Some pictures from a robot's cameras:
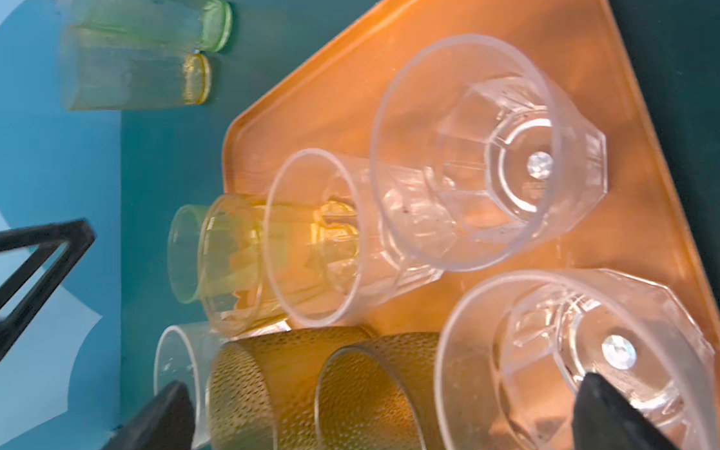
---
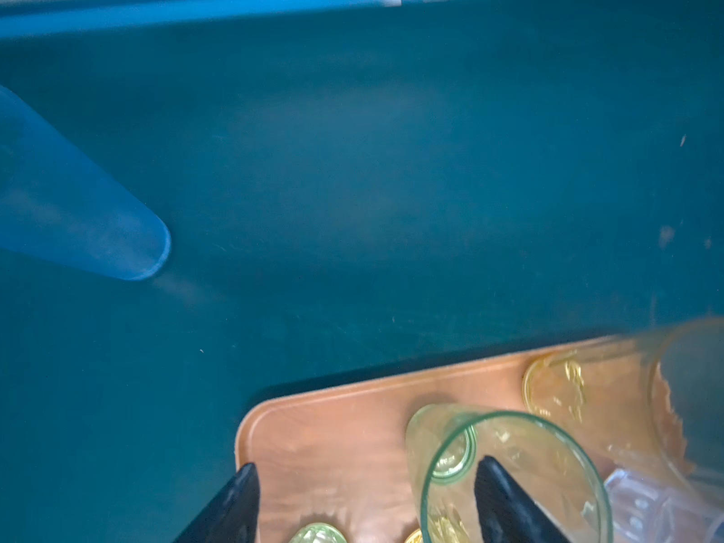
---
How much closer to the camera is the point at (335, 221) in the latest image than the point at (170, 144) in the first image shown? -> 30.2 centimetres
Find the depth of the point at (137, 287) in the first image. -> about 69.9 centimetres
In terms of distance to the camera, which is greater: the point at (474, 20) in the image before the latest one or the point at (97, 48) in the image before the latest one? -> the point at (97, 48) in the image before the latest one
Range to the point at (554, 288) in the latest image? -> about 29.3 centimetres
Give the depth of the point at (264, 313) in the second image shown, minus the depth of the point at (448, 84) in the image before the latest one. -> 9.9 centimetres
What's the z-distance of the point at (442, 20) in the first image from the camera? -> about 27.1 centimetres
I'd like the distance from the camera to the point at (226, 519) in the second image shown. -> about 6.6 centimetres
